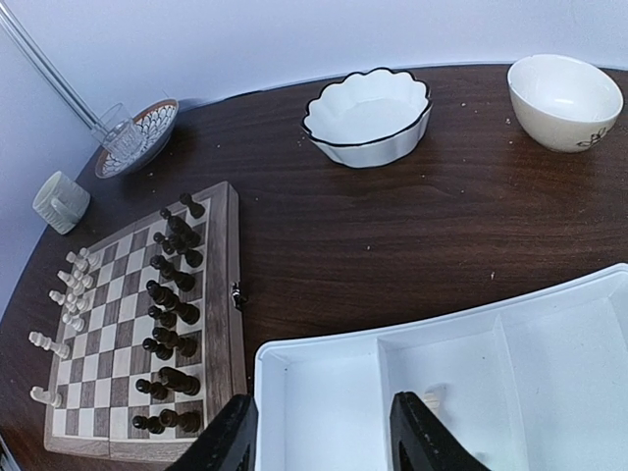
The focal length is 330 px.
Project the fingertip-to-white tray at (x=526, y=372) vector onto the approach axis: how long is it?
7 cm

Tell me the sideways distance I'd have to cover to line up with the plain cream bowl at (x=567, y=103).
right 26 cm

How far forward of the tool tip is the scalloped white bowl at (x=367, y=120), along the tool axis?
33 cm

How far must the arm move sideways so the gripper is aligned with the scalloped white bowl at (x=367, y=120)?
right 5 cm

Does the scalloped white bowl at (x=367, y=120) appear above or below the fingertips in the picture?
above

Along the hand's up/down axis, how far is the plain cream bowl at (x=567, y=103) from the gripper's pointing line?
up 11 cm

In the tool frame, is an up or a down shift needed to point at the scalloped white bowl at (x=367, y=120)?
up

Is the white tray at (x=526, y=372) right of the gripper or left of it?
right

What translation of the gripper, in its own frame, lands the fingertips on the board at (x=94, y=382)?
left 24 cm; down 16 cm; forward 12 cm

